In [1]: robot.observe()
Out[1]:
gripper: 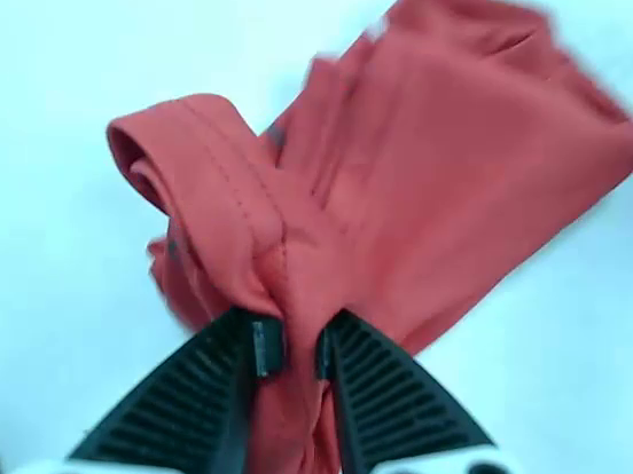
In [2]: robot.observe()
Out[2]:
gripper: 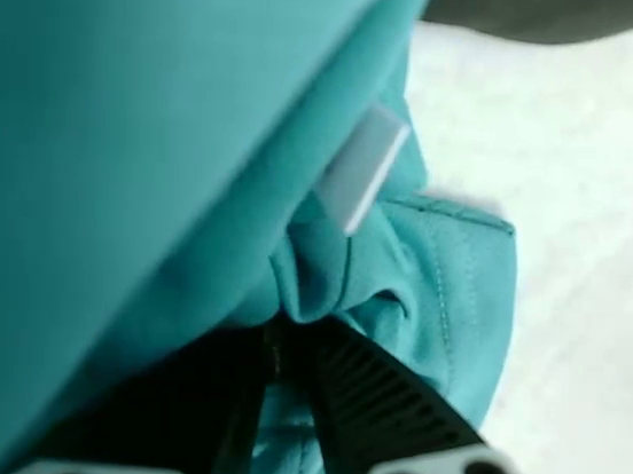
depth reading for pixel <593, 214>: 9 centimetres
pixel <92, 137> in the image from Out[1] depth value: 24 centimetres
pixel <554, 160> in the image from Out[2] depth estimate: 9 centimetres
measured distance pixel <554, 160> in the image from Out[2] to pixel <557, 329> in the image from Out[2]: 4 centimetres
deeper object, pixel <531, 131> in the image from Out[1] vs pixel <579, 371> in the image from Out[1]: Pixel <579, 371> in the image from Out[1]
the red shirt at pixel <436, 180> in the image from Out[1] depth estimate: 19 centimetres
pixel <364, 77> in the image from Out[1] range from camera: 19 centimetres
